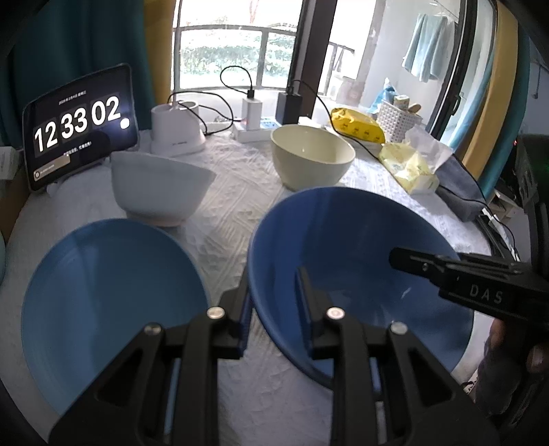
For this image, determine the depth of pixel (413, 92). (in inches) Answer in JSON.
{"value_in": 59.0}

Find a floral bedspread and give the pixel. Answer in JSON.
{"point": null}

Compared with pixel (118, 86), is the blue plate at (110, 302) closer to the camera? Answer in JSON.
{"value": true}

